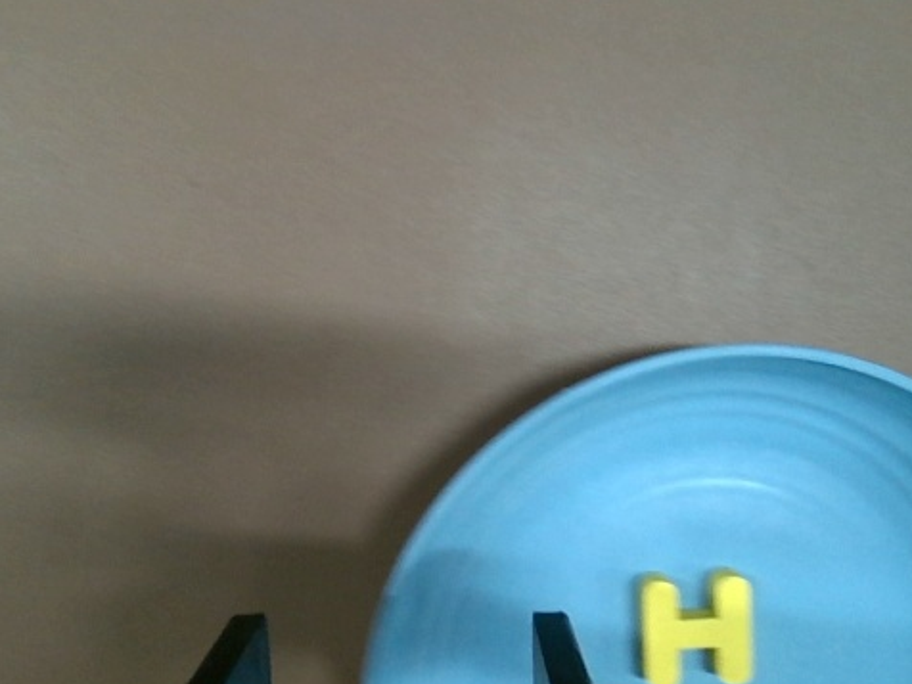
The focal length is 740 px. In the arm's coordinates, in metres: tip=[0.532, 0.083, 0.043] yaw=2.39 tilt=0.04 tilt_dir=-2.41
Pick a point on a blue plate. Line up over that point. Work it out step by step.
Blue plate: pixel (868, 466)
Where the gripper would land: (404, 605)
Offset right in the image ≈ 0.127 m
Offset up in the image ≈ 0.030 m
Image right, in the arm's axes = (cos(yaw), sin(yaw)) = (cos(2.39), sin(2.39)) = (-0.731, 0.683)
Image up, in the arm's axes = (-sin(yaw), cos(yaw)) = (-0.683, -0.731)
Move = offset right · image right + offset up · image up = 0.127 · (-0.731, 0.683) + 0.030 · (-0.683, -0.731) = (-0.113, 0.065) m
Goal = tip + move = (0.532, 0.083) + (-0.113, 0.065) = (0.419, 0.148) m
Distance to move = √((-0.113)² + 0.065²) = 0.130 m
Lined up already (within 0.02 m)? 0.130 ≥ 0.02, so no
